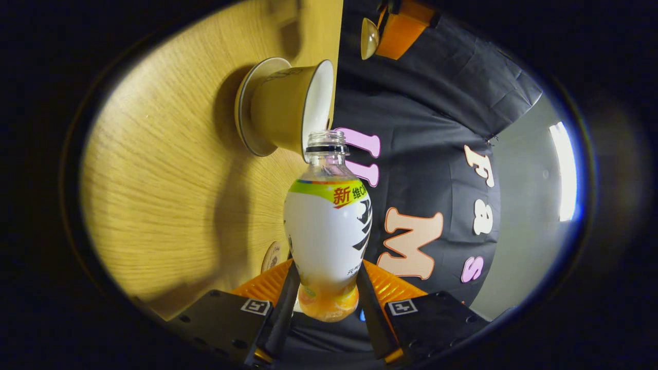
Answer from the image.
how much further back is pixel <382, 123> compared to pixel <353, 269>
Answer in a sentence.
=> Relative to pixel <353, 269>, pixel <382, 123> is further back by 28.7 in.
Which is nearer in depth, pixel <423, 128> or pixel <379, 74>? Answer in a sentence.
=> Looking at pixel <423, 128> and pixel <379, 74>, what sits nearer the lens is pixel <379, 74>.
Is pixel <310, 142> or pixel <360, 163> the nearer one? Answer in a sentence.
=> Measured from the camera, the closer of pixel <310, 142> and pixel <360, 163> is pixel <310, 142>.
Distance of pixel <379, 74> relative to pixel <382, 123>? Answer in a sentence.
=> The distance of pixel <382, 123> from pixel <379, 74> is about 14.2 in.
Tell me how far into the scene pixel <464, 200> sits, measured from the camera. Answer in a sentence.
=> From where the picture was taken, pixel <464, 200> is about 28.6 in away.
